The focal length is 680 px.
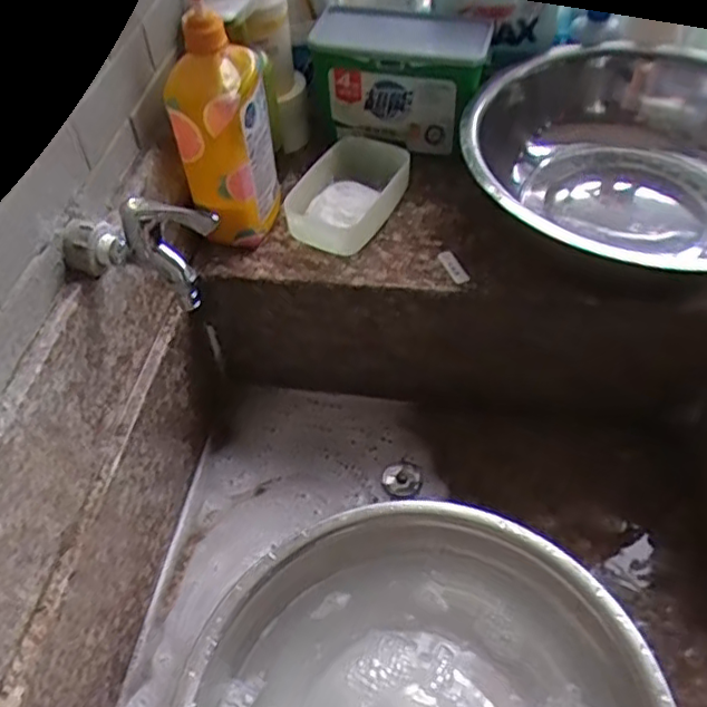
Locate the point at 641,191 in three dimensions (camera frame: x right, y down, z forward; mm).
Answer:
(329, -185, 771)

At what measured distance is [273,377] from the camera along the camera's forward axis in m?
0.811

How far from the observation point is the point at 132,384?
59.3 cm

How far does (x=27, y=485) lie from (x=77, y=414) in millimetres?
69

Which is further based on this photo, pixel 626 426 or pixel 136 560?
pixel 626 426

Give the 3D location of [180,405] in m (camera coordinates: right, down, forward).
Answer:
(-0.177, 0.053, 0.703)

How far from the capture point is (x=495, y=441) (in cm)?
76.5

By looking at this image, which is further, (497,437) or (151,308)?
(497,437)

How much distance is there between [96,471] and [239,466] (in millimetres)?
242

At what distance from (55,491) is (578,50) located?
0.644 meters

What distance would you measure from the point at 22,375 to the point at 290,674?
0.329m

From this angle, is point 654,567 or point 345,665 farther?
point 654,567

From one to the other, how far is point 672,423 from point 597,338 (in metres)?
0.124

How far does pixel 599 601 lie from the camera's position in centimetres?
55.9

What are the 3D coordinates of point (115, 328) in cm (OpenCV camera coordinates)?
(-19.4, -2.1, 55.9)

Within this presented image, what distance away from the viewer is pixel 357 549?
63.4cm

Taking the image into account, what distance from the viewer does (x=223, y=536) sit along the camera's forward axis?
0.726 metres

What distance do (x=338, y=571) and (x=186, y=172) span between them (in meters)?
0.396

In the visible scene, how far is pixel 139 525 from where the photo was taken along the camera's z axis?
643mm

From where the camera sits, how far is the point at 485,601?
61.1 cm

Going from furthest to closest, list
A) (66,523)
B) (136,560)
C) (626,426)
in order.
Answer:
1. (626,426)
2. (136,560)
3. (66,523)

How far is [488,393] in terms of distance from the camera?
2.459 feet

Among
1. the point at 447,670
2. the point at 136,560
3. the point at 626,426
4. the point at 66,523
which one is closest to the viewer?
the point at 66,523
